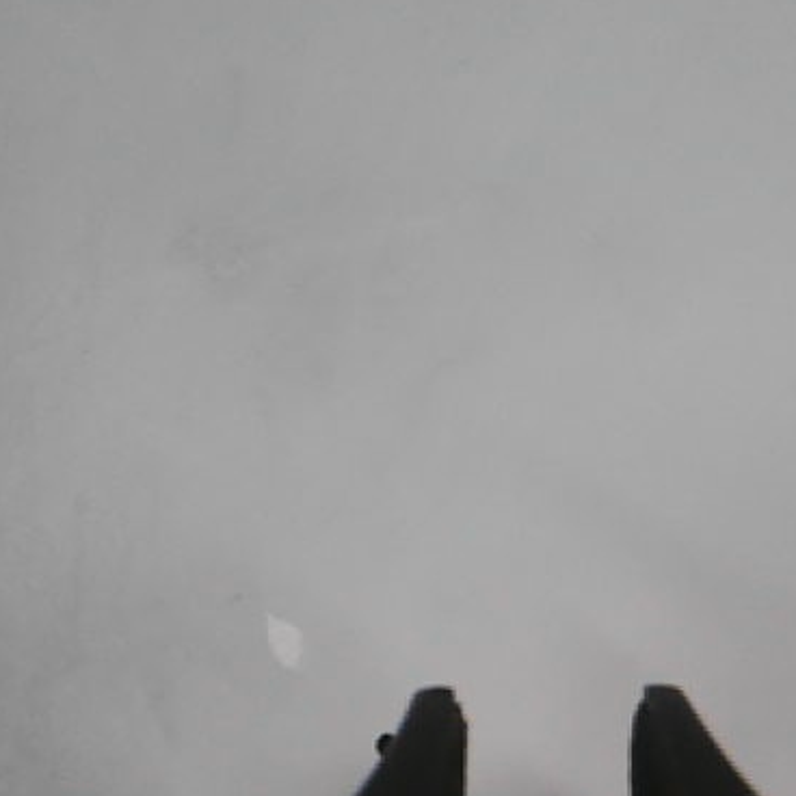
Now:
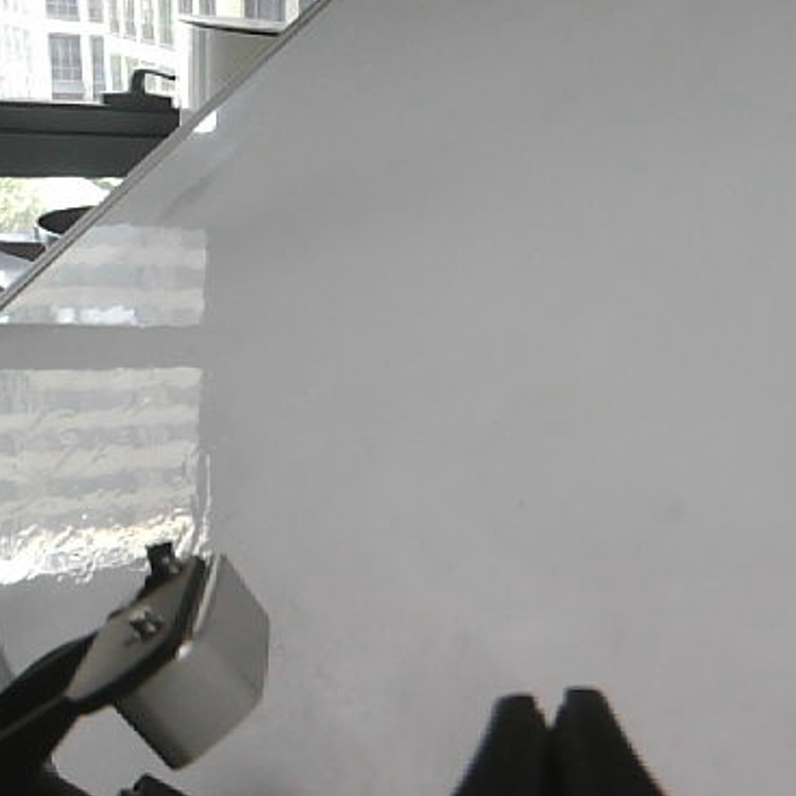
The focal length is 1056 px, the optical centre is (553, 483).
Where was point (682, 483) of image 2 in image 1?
out of view
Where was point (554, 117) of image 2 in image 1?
out of view
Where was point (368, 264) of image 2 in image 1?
out of view
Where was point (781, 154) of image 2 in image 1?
out of view
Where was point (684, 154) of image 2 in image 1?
out of view
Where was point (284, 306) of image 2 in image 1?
out of view
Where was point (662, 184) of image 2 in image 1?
out of view
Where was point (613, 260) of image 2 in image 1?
out of view
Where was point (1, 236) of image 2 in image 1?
out of view
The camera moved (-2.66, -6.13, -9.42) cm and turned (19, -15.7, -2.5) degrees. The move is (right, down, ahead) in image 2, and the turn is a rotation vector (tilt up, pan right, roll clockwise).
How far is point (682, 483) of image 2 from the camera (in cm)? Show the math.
Same point in image 1: out of view, so can't triangulate
Depth by eye ~ 38.2 cm
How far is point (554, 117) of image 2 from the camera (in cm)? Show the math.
Same point in image 1: out of view, so can't triangulate
Depth by eye ~ 57.5 cm
